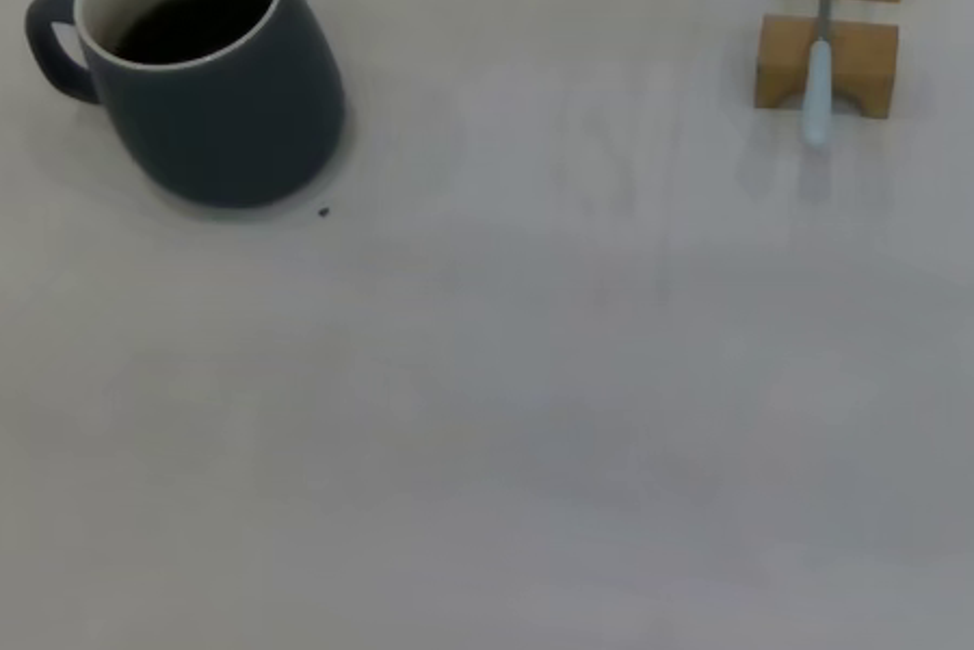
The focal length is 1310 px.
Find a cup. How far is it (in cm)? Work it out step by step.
Position in the image: (224, 111)
Edge pixels: (112, 125), (311, 11)
Size in the image = √((311 - 112)² + (125 - 11)²) = 229 px
True size ≈ 8.9 cm
Distance from the camera = focal length · true size / size in the image = 1310 · 8.9 / 229 = 50.9 cm
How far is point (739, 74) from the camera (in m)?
0.596
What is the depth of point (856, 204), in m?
0.561
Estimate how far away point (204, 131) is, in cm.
51.2
